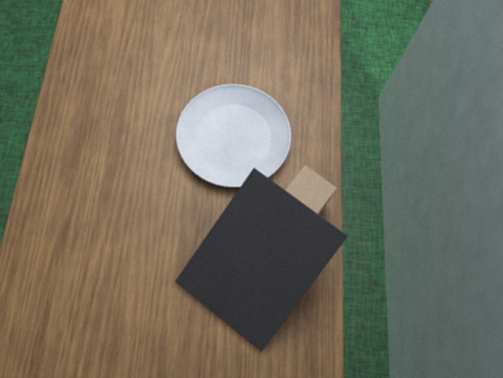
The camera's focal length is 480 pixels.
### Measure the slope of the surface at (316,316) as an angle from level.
0 degrees.

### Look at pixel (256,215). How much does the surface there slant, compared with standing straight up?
63 degrees.

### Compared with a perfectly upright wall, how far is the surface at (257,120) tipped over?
90 degrees.

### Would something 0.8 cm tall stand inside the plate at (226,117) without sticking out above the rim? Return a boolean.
True

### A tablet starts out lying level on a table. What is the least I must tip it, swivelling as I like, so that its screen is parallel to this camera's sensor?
21 degrees.

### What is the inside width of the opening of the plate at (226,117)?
19.2 cm.

